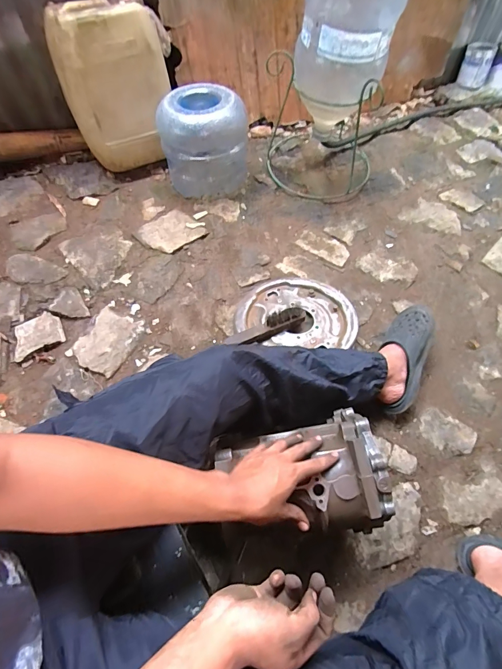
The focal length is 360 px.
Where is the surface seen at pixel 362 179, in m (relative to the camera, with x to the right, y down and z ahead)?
(0.369, -0.511, 1.181)

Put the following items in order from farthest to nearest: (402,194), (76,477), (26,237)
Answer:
(402,194)
(26,237)
(76,477)

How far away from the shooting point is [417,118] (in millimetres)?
1350

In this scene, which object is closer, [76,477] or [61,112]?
[76,477]

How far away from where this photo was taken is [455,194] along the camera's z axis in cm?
116.1

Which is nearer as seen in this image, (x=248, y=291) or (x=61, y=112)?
(x=248, y=291)

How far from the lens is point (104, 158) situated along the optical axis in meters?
1.110

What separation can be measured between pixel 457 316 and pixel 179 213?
854 mm

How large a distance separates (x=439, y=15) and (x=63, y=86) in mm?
1307

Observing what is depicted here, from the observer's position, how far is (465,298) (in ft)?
3.224

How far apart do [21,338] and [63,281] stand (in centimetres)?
18.6

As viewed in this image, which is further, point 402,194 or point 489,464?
point 402,194

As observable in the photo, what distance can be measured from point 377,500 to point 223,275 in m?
0.707

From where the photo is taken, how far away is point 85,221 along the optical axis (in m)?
1.071

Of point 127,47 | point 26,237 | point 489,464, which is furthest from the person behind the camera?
point 26,237

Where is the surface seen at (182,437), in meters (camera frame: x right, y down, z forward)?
(-0.093, 0.139, 0.485)

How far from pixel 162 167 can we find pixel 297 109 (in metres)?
0.564

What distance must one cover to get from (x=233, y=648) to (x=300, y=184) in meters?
1.157

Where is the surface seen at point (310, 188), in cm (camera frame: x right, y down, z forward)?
(19.2, -47.1, 115.8)

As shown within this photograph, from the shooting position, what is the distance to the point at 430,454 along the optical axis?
78.3cm

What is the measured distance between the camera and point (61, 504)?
1.096 ft

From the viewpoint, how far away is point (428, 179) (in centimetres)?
119.5

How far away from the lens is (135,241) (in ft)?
3.424
